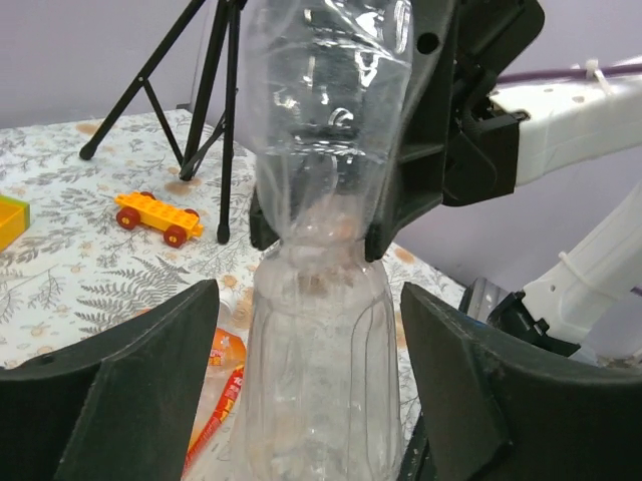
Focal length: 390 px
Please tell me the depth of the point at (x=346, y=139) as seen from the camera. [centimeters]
10.5
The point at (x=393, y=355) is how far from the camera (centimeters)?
12.2
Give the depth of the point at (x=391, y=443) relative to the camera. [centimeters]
12.1
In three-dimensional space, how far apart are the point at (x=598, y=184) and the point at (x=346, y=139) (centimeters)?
68.3
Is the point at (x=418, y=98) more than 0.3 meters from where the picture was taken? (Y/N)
N
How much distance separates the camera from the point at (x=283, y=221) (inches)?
4.2
